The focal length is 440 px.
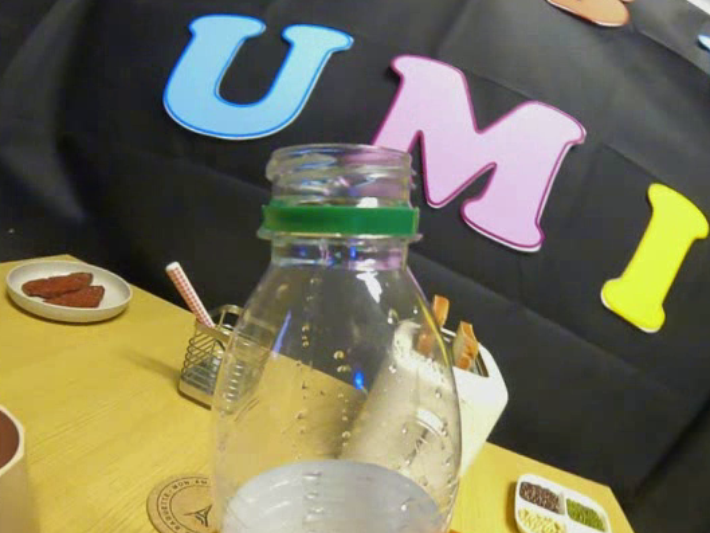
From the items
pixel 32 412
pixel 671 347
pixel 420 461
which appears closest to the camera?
pixel 420 461

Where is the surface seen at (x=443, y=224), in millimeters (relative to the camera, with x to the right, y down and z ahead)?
(137, -78, 679)

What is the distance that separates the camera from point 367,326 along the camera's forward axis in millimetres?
86

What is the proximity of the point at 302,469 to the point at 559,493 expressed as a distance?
52.8 centimetres

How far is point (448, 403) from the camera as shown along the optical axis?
91 millimetres

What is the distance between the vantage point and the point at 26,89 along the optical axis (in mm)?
725

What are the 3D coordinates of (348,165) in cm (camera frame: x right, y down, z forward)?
(-0.1, -2.4, 8.8)

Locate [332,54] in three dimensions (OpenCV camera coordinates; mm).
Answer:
(-34, -433, 688)

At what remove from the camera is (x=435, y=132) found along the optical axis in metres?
0.673

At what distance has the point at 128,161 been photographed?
75.2 cm

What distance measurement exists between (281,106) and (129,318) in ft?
1.529

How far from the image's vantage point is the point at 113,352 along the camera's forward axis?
1.573 ft

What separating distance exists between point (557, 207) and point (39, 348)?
0.770 m

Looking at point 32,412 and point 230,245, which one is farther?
point 230,245

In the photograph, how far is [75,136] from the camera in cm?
76.8

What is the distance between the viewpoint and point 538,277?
66.2cm

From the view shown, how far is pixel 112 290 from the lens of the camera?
26.06 inches

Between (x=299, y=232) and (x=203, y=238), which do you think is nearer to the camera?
(x=299, y=232)

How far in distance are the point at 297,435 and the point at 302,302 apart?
31 millimetres

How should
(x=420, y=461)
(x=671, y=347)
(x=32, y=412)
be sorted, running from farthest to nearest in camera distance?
(x=671, y=347) > (x=32, y=412) > (x=420, y=461)

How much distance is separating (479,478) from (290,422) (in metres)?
0.488

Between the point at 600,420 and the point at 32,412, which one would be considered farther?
the point at 600,420

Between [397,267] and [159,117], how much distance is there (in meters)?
0.816
